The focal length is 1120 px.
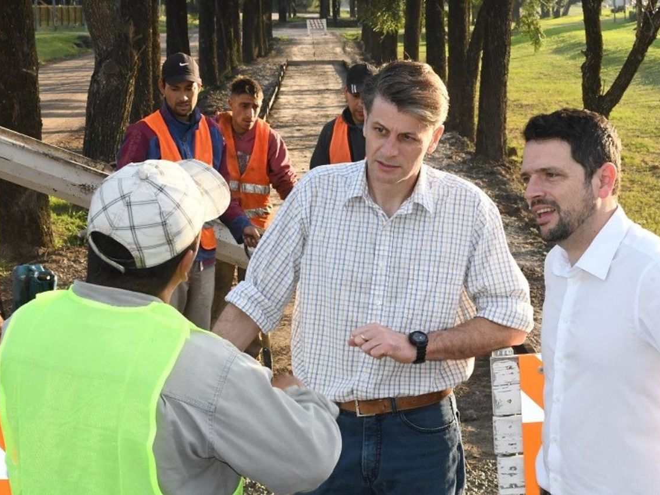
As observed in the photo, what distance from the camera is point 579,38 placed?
62.4 m

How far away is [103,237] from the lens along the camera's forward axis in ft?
8.53

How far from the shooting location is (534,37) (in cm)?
2328

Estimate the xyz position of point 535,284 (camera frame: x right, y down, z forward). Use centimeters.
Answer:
(196, 35, 1065)

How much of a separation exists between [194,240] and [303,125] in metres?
23.0

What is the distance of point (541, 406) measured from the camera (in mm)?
4701

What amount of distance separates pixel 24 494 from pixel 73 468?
195 mm

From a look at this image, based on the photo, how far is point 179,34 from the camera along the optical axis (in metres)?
25.8

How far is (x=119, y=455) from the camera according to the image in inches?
93.3

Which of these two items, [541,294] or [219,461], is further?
[541,294]

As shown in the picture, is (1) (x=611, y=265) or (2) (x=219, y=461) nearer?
(2) (x=219, y=461)

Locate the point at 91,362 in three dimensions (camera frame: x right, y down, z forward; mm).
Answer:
(-510, 245, 2415)

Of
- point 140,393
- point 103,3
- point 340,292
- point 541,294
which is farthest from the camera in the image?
point 103,3

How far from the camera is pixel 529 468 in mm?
4699

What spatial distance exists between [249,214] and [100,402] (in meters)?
5.88

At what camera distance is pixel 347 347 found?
3.62m

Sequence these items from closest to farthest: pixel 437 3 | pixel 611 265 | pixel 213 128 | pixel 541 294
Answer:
1. pixel 611 265
2. pixel 213 128
3. pixel 541 294
4. pixel 437 3

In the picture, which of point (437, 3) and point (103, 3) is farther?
point (437, 3)

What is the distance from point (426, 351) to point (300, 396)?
832 mm

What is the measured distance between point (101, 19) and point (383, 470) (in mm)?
10717

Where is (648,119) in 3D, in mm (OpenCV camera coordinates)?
(8039, -3220, 28215)

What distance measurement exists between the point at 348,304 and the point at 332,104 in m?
27.3

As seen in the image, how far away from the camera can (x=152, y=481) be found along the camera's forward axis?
7.79ft
